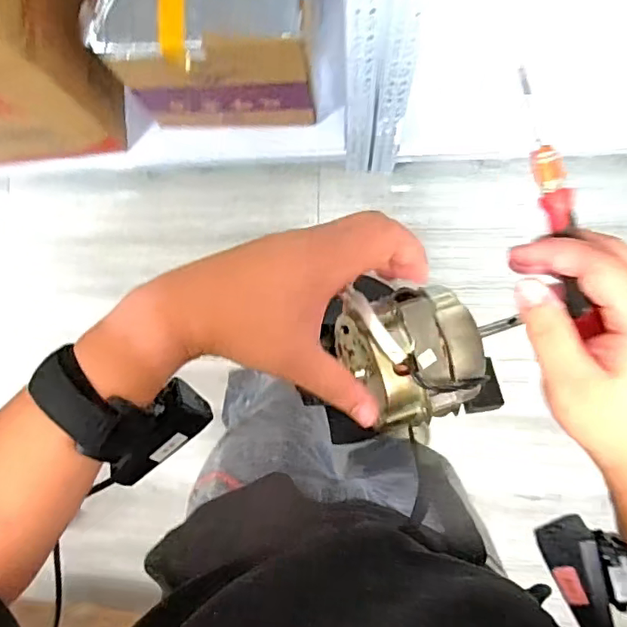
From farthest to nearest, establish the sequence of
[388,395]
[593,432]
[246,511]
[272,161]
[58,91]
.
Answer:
1. [272,161]
2. [58,91]
3. [246,511]
4. [388,395]
5. [593,432]

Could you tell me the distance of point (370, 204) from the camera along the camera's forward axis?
1.403m

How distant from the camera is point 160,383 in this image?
28.9 cm

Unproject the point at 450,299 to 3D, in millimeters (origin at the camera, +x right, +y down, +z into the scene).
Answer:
(84, -6, 355)

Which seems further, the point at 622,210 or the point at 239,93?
the point at 622,210

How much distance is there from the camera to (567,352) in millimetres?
285

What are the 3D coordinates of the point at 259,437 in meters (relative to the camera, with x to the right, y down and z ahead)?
(-0.065, 0.148, 0.633)

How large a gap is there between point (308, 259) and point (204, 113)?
3.263ft

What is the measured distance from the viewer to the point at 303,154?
1.471 m

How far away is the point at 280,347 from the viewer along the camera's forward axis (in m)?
0.292

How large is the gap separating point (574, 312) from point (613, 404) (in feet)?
0.180

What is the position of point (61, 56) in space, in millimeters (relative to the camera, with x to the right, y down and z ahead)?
(-454, -449, 1040)

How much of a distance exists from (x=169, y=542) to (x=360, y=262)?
37.8 cm

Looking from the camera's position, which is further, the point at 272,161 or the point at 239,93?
the point at 272,161

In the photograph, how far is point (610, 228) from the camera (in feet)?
4.444

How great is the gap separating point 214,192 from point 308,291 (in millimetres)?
1285

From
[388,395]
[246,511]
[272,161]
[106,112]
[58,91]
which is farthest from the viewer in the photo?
[272,161]

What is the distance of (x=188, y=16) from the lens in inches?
38.04

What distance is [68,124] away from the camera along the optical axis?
45.71 inches

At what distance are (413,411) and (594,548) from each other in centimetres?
12.6

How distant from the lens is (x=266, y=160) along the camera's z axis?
147.3 cm

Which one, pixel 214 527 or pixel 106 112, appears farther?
pixel 106 112

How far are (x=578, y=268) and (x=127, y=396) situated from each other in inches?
9.46
